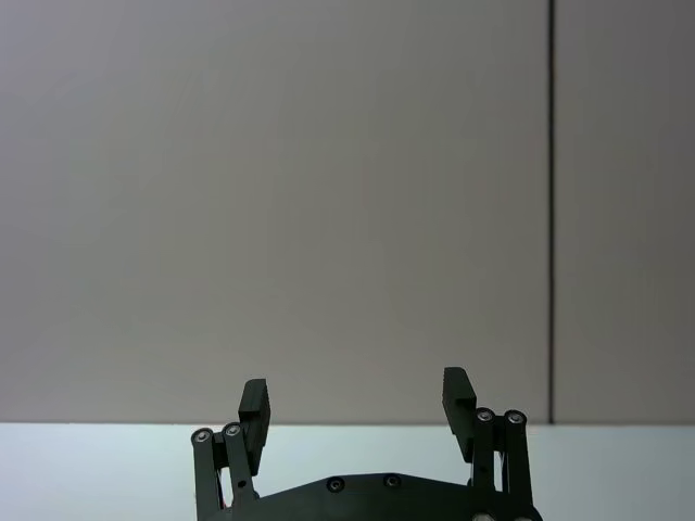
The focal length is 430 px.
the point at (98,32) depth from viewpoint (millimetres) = 448
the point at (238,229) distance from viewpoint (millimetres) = 480
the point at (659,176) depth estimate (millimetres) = 412
